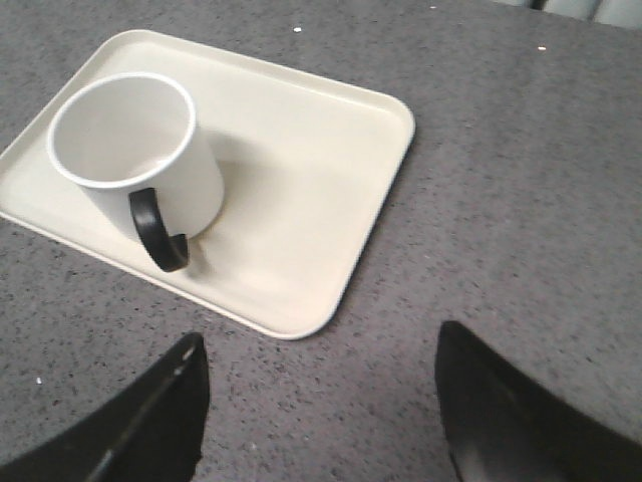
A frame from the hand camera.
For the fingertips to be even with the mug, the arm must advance 27.5 centimetres.
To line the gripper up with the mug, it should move 15.0 centimetres left and 0.2 centimetres up.
